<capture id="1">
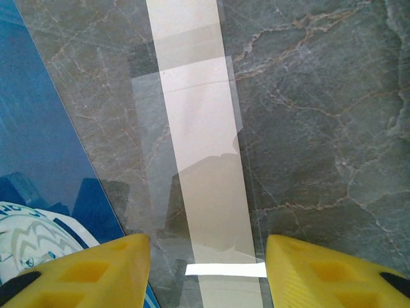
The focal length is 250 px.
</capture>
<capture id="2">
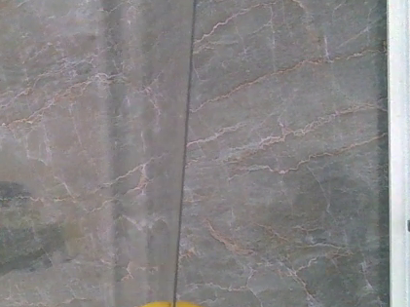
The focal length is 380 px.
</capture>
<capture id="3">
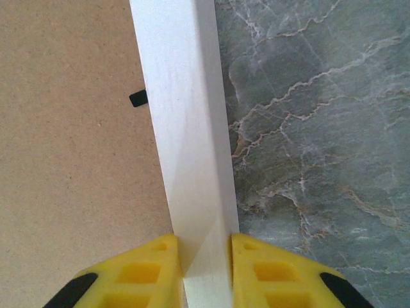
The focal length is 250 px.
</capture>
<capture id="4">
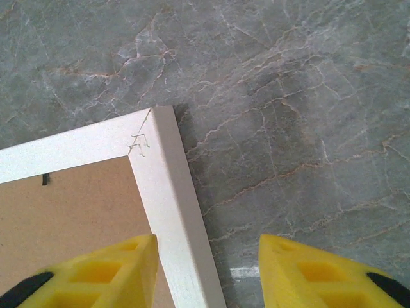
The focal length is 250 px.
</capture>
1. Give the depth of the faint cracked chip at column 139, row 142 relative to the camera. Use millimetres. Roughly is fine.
119
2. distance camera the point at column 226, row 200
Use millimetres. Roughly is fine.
138
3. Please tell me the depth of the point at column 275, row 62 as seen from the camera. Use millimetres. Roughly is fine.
117
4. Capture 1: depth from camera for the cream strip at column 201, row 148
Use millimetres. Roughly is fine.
92
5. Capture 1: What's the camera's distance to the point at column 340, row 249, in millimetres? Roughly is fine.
85
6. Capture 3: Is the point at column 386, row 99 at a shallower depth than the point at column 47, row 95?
yes
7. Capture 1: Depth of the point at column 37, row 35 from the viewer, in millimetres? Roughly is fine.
105
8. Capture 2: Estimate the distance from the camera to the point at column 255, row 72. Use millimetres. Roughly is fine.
202
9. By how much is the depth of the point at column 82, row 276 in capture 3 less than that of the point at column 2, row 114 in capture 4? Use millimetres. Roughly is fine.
100
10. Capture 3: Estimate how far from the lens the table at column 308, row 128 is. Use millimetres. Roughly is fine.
89
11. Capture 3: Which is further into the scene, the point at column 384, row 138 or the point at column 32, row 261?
point at column 32, row 261
